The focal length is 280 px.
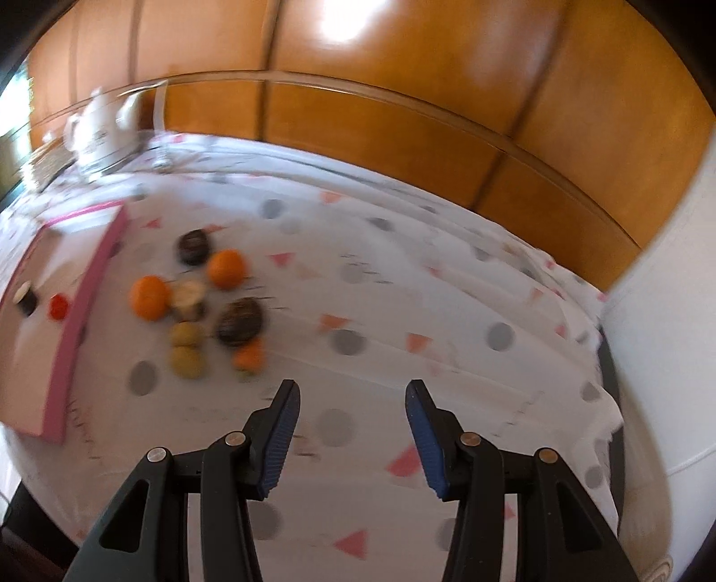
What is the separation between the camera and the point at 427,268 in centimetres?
30.5

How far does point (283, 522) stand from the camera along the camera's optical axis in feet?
0.476

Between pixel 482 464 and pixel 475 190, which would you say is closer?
pixel 482 464

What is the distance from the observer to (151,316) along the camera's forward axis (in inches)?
7.66

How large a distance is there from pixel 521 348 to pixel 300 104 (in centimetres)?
45.2

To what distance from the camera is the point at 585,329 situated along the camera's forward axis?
1.011 ft

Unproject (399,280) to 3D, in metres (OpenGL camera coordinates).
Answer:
(0.052, 0.036, -0.301)

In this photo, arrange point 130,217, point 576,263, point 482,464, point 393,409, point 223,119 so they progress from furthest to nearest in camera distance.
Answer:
point 576,263 → point 223,119 → point 130,217 → point 393,409 → point 482,464

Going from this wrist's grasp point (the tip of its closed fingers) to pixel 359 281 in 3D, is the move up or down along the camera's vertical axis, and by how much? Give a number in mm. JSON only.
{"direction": "up", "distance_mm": 70}

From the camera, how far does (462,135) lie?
0.316 meters

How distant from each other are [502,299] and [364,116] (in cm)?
32.5

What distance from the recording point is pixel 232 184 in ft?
1.032

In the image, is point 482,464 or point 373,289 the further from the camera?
point 373,289

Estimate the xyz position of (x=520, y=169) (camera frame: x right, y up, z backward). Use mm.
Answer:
(256, 218, -320)

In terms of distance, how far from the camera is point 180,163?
1.198 feet

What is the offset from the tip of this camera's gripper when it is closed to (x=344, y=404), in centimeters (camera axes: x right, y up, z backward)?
(-0.7, -3.6, -8.2)

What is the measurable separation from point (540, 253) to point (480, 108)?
0.807 feet

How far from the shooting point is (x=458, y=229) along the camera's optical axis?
381mm

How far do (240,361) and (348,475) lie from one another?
0.388ft

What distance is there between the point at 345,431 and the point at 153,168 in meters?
0.480

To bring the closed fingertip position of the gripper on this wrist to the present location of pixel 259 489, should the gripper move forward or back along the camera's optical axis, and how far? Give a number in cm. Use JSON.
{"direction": "back", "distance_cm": 6.9}

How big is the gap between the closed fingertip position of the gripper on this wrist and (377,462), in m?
0.099

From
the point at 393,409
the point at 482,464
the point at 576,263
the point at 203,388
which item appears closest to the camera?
the point at 482,464

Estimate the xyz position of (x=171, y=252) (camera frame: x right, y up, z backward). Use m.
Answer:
(-0.203, 0.068, -0.256)

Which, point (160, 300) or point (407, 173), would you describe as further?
point (407, 173)

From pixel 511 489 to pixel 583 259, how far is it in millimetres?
528

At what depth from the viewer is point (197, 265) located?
0.252 meters
